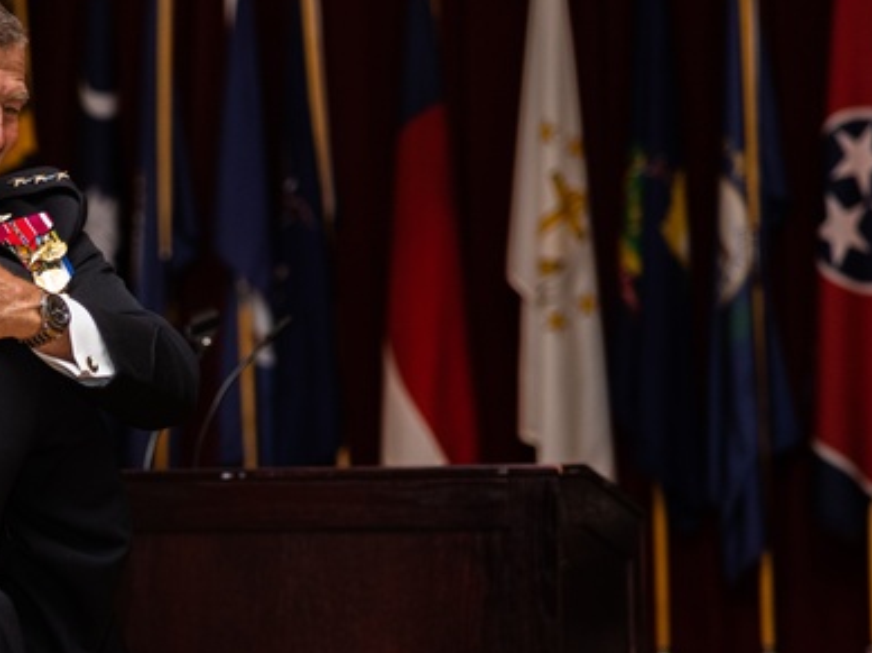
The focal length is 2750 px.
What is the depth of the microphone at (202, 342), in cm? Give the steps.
Edge pixels: (220, 309), (139, 468)
Actual size across the line of sight ≈ 20.7 cm
Size in pixels = √((220 - 139)² + (468 - 309)²) = 178 px
Depth = focal length · actual size / size in pixels = 2750 · 20.7 / 178 = 319.8 cm
